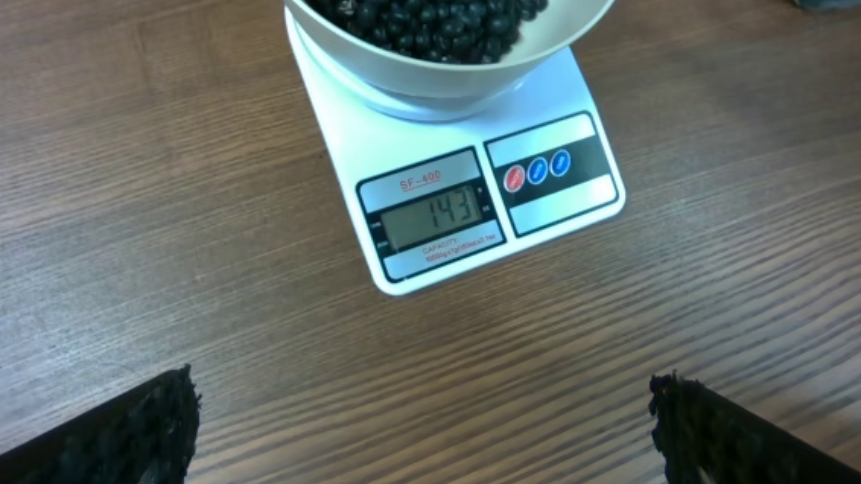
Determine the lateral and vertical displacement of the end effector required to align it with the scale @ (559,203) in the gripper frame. right 6.8 centimeters and down 3.7 centimeters
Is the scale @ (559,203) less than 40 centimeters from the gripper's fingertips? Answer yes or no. yes
